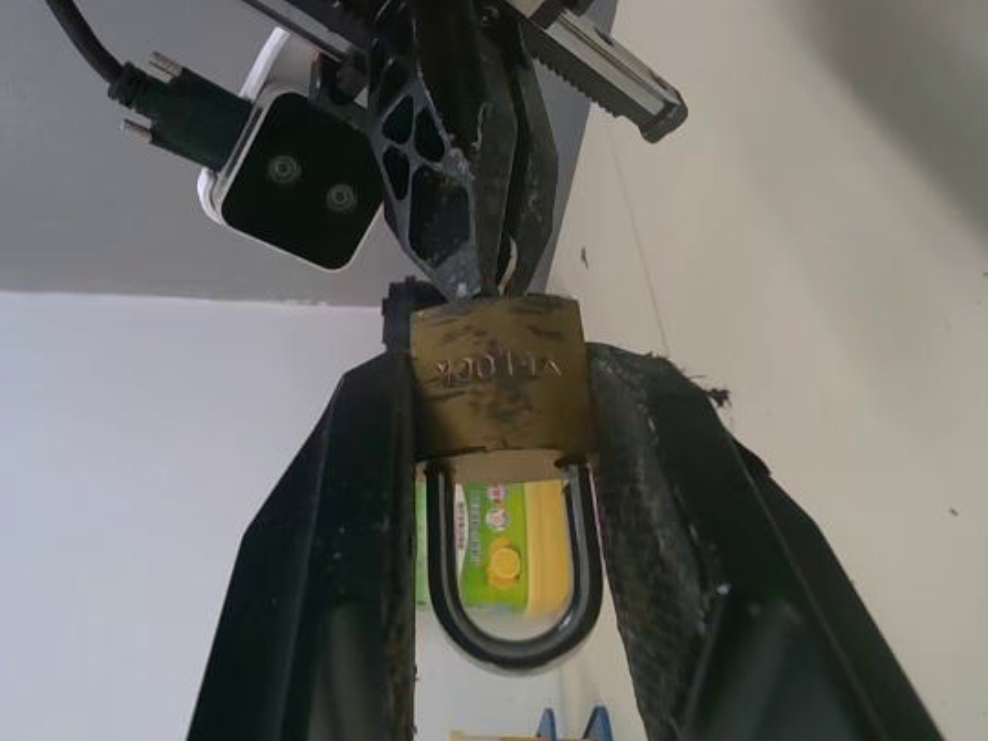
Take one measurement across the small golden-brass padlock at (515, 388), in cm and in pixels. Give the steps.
True size ≈ 2.1 cm
Opposite edges: (420, 396), (588, 383)
Apparent size = √((588 - 420)² + (396 - 383)²) = 169 px
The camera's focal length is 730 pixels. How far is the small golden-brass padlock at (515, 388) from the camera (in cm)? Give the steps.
Distance from the camera = focal length × true size / apparent size = 730 × 2.1 / 169 = 9.1 cm
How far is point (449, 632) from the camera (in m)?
0.094
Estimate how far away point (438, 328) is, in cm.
9.7
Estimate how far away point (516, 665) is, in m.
0.094
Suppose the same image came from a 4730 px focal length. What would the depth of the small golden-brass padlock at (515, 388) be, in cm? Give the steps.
Distance from the camera = focal length × true size / apparent size = 4730 × 2.1 / 169 = 58.8 cm
